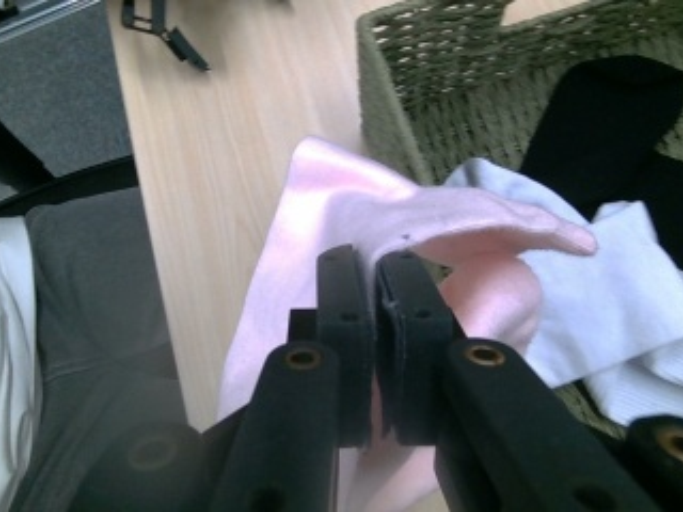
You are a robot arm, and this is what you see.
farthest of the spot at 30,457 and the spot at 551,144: spot at 30,457
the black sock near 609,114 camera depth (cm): 32.4
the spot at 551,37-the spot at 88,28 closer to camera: spot at 551,37
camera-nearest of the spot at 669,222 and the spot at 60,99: spot at 669,222
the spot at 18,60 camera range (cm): 123.7
